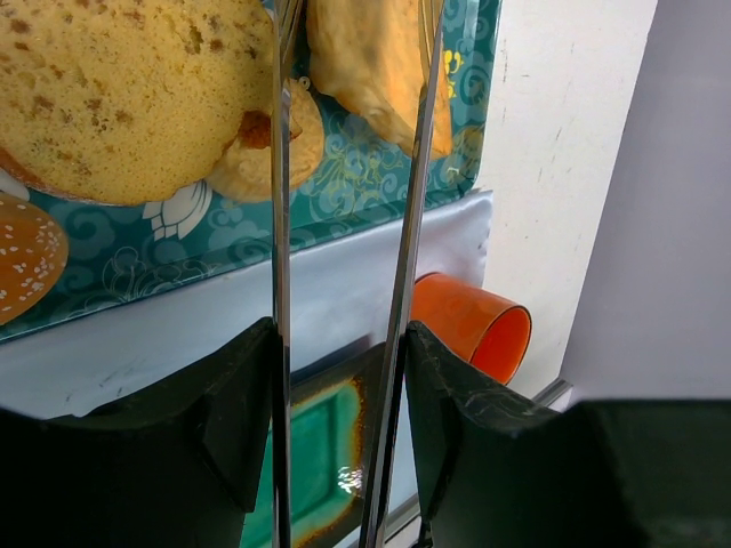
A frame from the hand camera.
[INFO] the cup near (483, 325) distance from fingertips (centimeters): 20.5
